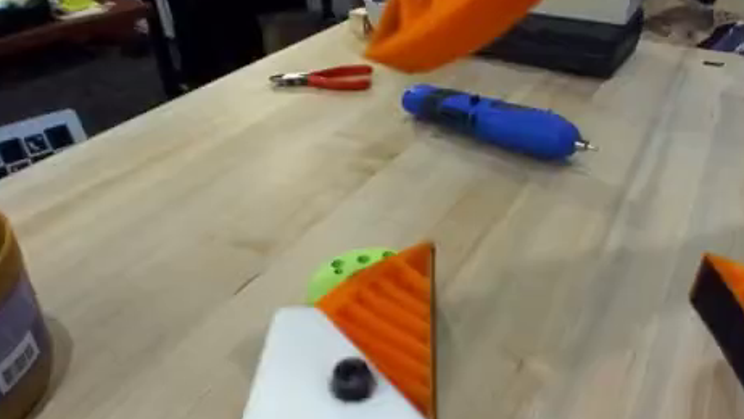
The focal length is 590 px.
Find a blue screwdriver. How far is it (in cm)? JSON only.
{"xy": [524, 129], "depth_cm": 58.1}
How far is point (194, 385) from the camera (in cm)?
36.6
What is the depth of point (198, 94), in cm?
74.7
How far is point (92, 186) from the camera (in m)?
0.56
